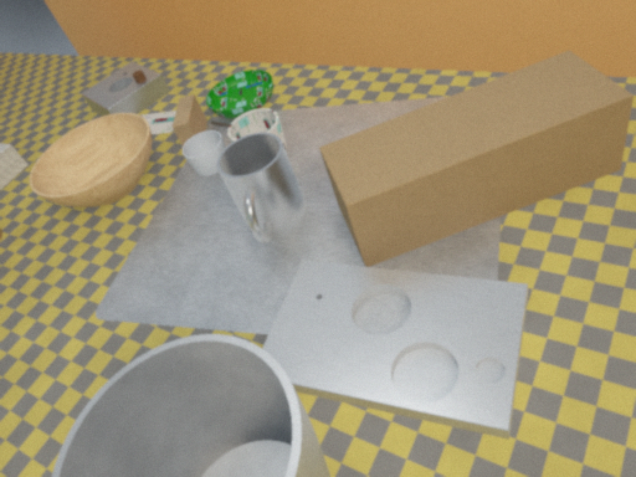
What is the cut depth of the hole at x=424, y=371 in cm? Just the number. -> 1.0
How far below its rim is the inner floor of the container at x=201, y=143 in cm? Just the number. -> 3.0
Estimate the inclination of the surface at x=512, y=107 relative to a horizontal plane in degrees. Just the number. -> 0
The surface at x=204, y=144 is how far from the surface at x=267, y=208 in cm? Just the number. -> 20.9
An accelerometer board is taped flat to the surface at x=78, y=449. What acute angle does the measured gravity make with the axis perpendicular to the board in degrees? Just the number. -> 88
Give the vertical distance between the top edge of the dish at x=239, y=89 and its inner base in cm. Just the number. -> 1.4
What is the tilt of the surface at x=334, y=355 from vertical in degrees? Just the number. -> 90
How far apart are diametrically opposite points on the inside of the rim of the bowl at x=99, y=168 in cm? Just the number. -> 15.6
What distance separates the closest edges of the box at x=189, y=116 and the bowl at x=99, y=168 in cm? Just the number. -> 2.7
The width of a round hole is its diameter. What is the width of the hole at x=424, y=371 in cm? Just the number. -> 5.1
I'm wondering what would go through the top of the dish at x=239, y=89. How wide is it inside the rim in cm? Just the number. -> 9.8
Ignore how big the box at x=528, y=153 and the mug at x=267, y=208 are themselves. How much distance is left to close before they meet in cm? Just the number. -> 3.6
